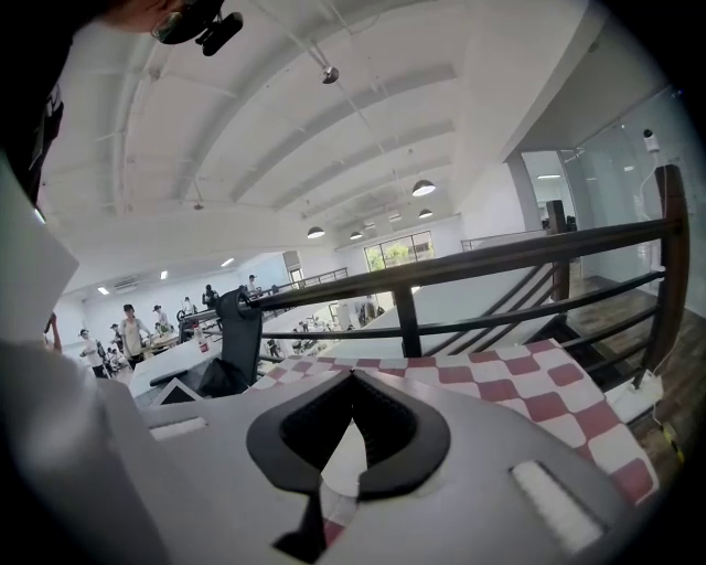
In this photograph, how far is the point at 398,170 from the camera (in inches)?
152.47

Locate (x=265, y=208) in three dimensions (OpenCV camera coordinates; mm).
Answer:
(-2370, -2099, 3891)

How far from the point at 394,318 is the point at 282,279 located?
4202 mm

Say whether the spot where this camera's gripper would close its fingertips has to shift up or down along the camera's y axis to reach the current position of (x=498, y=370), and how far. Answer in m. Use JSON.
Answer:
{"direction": "down", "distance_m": 0.158}

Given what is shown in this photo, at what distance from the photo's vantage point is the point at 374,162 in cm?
349.7

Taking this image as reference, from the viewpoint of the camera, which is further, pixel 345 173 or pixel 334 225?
pixel 334 225

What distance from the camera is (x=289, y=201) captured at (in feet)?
13.305

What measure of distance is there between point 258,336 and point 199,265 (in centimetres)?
509.6

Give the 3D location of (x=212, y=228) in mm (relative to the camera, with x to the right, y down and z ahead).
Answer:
(-3250, -1325, 3024)

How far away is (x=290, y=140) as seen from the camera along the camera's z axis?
242.1 cm

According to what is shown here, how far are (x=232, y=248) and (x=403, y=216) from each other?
5152 millimetres

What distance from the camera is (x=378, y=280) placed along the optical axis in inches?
22.17

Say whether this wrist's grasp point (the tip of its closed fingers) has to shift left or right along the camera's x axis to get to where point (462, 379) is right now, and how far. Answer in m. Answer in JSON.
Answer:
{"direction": "right", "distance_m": 0.280}

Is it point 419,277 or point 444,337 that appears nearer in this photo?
point 419,277

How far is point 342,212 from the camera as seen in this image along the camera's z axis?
5.307m

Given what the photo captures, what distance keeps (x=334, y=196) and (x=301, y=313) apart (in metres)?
3.579

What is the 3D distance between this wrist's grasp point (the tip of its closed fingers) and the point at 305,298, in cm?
65.0

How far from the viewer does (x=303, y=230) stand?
202.32 inches

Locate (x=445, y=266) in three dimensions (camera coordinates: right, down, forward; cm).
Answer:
(27.6, -6.1, 46.7)

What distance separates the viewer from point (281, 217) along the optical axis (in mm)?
4500

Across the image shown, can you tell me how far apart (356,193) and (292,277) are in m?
3.236

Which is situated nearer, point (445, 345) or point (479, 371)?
point (479, 371)

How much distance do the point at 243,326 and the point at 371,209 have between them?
5.410 meters

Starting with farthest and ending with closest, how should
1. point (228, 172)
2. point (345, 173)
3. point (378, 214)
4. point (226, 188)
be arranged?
point (378, 214) → point (345, 173) → point (226, 188) → point (228, 172)

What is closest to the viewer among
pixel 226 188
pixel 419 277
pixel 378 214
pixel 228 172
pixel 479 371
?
pixel 479 371

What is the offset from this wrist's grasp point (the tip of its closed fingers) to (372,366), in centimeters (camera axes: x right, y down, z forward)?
(6.6, 21.0, 40.7)

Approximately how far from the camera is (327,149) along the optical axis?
9.414 feet
